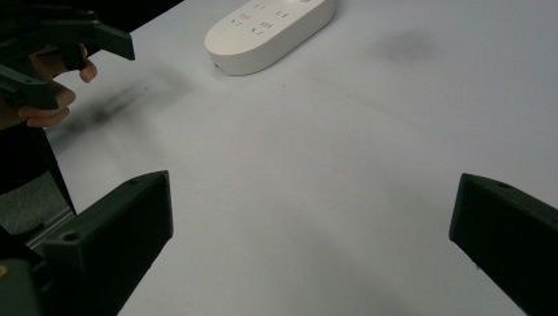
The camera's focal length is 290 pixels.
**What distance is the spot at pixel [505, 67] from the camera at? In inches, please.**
9.5

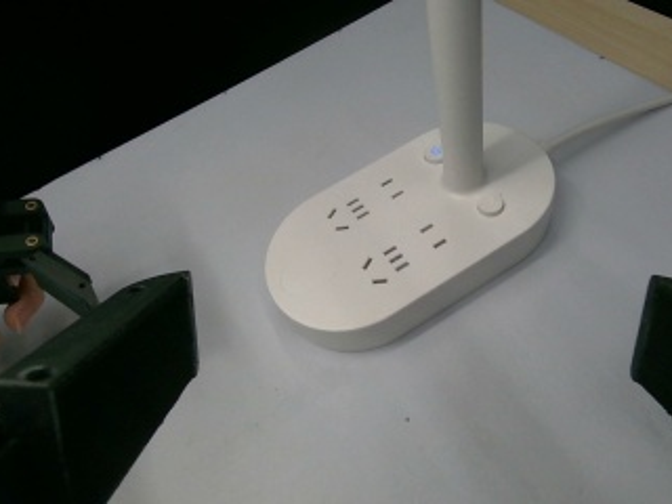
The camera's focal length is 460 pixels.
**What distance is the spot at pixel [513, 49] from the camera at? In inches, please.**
14.3

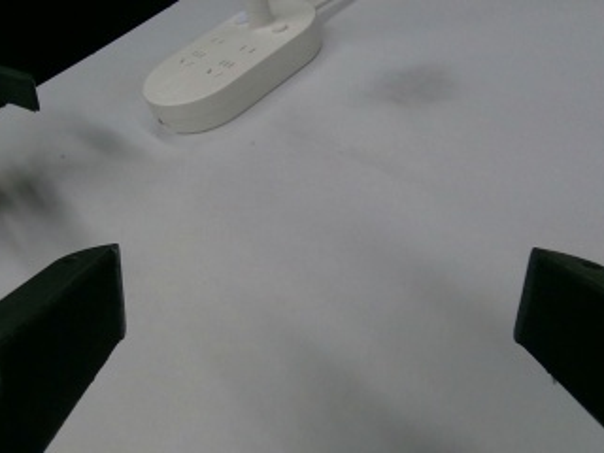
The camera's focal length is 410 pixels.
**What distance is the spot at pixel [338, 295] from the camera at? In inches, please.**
8.4

